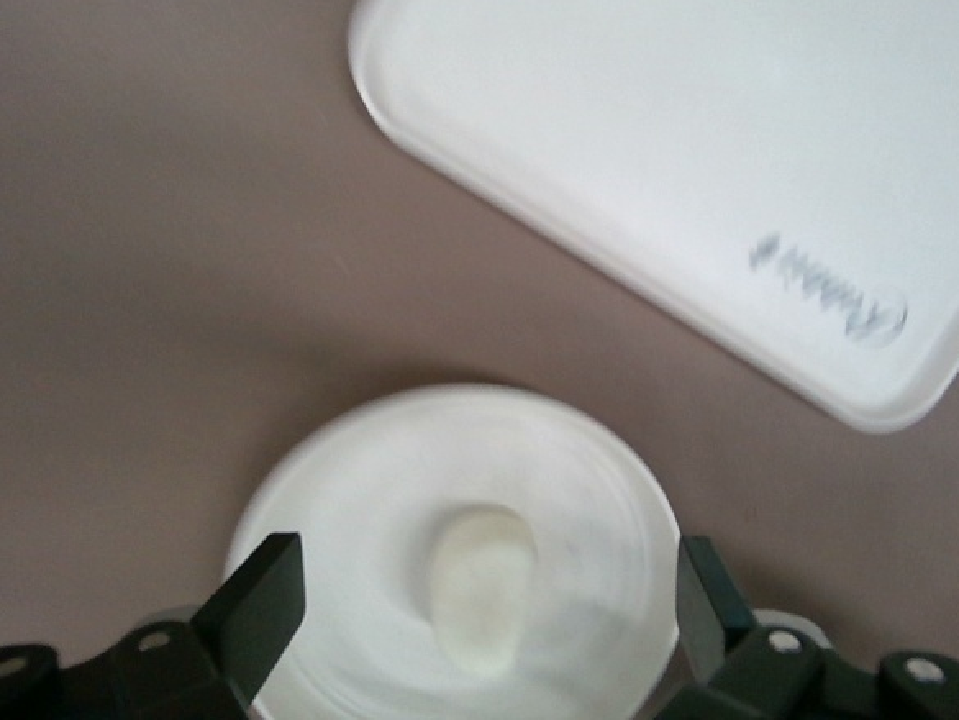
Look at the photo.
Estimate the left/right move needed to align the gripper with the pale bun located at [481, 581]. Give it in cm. 1.1 centimetres left.
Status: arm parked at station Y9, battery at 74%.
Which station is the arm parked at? Station Y9
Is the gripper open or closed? It is open.
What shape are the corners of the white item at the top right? The corners are rounded.
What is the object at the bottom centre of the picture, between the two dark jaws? It is a white dish with a pale, oval object in it.
